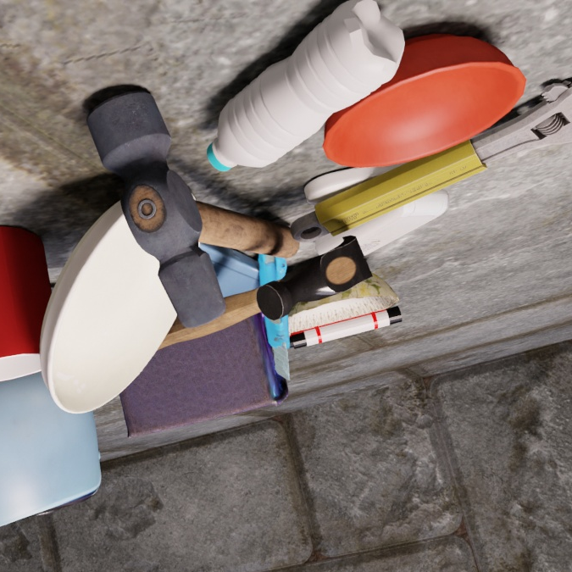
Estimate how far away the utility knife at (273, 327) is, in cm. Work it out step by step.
Edge pixels: (272, 255), (276, 372)
Real size parallel to the image plane ~ 12.0 cm
Size in pixels = sqrt((276 - 272)**2 + (372 - 255)**2) = 117 px
Focal length ~ 780 px
Distance = focal length * real size / size in pixels = 780 * 12.0 / 117 = 80.0 cm
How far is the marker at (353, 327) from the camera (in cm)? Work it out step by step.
Edge pixels: (290, 343), (401, 313)
Real size parallel to the image plane ~ 12.8 cm
Size in pixels = sqrt((401 - 290)**2 + (343 - 313)**2) = 115 px
Distance = focal length * real size / size in pixels = 780 * 12.8 / 115 = 86.8 cm
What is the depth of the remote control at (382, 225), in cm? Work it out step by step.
Edge pixels: (318, 254), (448, 203)
Real size parallel to the image plane ~ 13.1 cm
Size in pixels = sqrt((448 - 318)**2 + (254 - 203)**2) = 140 px
Distance = focal length * real size / size in pixels = 780 * 13.1 / 140 = 73.0 cm
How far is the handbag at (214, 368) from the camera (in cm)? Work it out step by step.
Edge pixels: (122, 408), (272, 357)
Real size parallel to the image plane ~ 19.1 cm
Size in pixels = sqrt((272 - 122)**2 + (408 - 357)**2) = 158 px
Distance = focal length * real size / size in pixels = 780 * 19.1 / 158 = 94.3 cm
